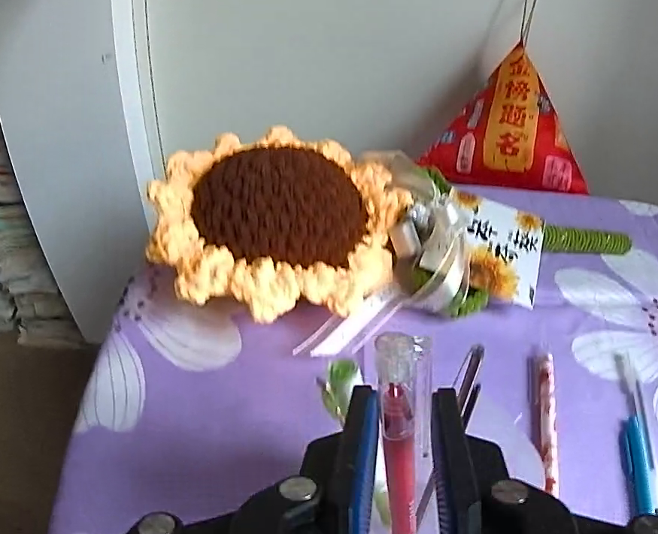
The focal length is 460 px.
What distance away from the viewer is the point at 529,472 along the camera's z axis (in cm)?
22.5

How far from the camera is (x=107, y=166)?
606mm

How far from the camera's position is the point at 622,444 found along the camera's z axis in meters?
0.239

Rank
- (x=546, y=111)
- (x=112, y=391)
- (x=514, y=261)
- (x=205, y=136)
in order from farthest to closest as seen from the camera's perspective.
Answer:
1. (x=205, y=136)
2. (x=546, y=111)
3. (x=514, y=261)
4. (x=112, y=391)

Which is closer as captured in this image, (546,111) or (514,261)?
(514,261)

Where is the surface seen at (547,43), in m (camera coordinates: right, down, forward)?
(0.290, -0.318, 0.536)

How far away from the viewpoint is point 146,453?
244 mm

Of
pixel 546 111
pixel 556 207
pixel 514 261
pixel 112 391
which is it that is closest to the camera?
pixel 112 391

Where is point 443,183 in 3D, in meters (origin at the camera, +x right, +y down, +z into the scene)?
(0.105, -0.079, 0.416)

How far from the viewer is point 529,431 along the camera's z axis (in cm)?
25.4

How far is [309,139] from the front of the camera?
65.1 cm

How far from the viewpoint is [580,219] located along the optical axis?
1.400 ft

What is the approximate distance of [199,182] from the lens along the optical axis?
1.137 feet

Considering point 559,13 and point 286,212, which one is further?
point 559,13

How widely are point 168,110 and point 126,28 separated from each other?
0.145m

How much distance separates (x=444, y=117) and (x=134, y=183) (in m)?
0.458

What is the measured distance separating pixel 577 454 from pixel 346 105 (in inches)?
20.73

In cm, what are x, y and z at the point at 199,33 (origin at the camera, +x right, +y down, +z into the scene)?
(-18.4, -30.9, 54.6)

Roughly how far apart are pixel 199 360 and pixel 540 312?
25.4 centimetres

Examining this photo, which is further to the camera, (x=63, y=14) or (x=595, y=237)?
(x=63, y=14)

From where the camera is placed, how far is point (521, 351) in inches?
11.90

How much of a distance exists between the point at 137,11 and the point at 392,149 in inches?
16.61

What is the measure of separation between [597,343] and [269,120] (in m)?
0.512
